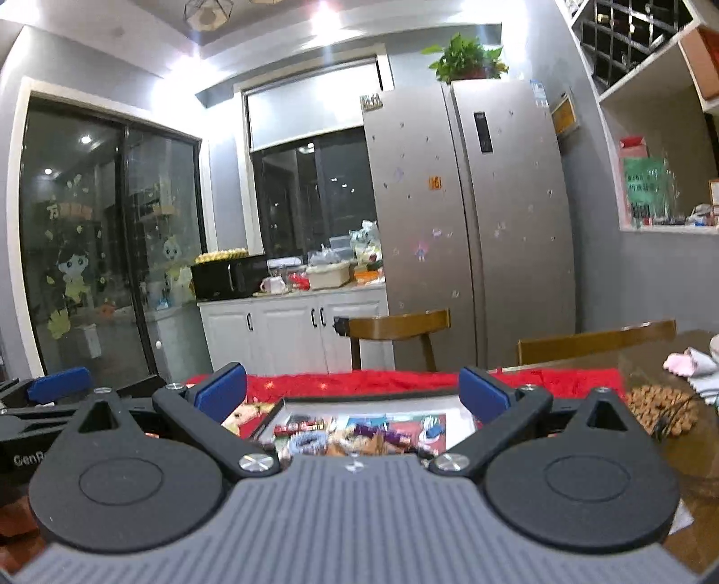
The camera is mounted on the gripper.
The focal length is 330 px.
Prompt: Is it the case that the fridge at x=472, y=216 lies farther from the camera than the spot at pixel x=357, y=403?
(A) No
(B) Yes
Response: (B)

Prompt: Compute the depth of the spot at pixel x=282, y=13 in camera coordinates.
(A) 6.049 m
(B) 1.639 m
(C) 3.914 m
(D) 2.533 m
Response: (B)

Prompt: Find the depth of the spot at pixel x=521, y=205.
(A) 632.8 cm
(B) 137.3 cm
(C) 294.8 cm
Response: (B)

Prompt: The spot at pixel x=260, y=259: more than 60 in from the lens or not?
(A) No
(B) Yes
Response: (B)

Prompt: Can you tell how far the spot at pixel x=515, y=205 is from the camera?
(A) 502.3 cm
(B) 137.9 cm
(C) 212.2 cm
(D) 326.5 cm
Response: (B)

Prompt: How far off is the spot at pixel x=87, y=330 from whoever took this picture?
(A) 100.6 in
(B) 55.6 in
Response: (B)

